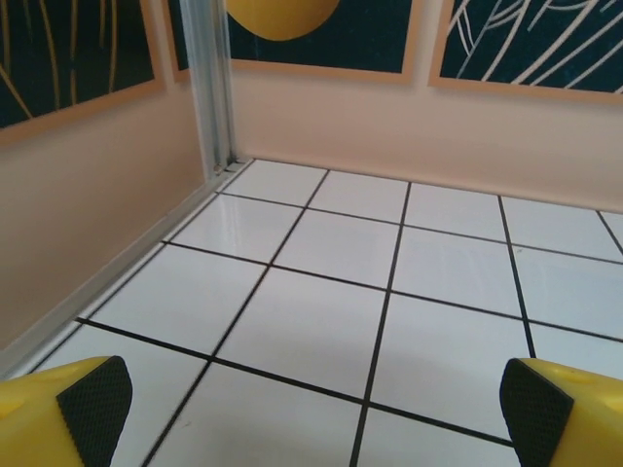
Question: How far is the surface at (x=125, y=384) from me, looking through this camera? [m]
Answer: The depth is 0.093 m.

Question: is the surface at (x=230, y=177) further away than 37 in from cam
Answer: no

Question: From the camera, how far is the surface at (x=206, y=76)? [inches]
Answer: 18.8 in from the camera.

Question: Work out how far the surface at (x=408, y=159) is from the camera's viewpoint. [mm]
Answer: It's 483 mm away.

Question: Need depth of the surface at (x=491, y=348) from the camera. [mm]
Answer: 257 mm.

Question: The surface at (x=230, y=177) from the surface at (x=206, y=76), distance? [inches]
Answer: Just about 5.2 in.

